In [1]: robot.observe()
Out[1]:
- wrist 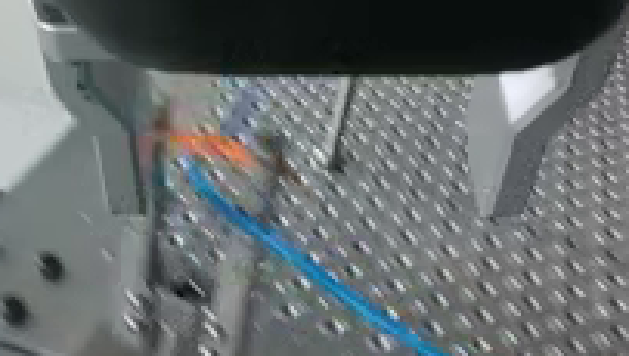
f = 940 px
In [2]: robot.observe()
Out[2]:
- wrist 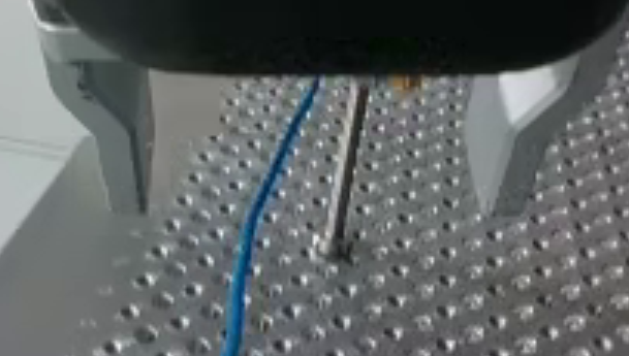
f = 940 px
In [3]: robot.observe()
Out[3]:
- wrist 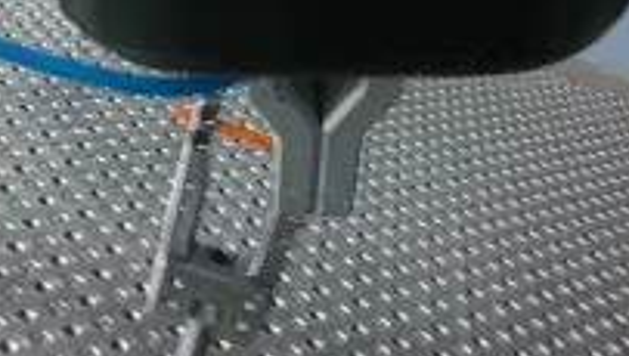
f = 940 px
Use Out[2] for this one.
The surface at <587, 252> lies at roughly 441mm from the camera.
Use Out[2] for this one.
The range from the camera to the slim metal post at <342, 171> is 393mm.
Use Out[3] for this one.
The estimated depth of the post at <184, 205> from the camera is 240mm.
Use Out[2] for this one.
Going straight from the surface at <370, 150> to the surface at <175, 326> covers 167mm.
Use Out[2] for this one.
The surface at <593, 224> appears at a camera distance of 458mm.
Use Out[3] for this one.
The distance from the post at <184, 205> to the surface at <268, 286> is 30mm.
